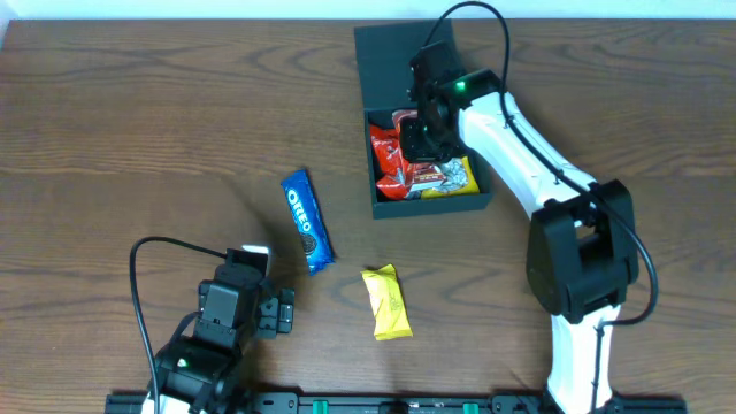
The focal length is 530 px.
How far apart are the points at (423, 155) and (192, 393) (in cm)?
45.7
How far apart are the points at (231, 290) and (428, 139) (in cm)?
35.5
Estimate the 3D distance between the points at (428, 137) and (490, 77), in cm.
15.2
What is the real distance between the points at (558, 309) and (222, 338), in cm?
37.1
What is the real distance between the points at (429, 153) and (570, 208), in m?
0.321
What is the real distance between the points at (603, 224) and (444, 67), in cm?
29.3
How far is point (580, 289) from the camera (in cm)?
51.3
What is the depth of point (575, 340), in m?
0.566
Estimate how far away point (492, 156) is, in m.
0.596
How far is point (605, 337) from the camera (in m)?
0.580
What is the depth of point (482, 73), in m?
0.645
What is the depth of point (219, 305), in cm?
59.9
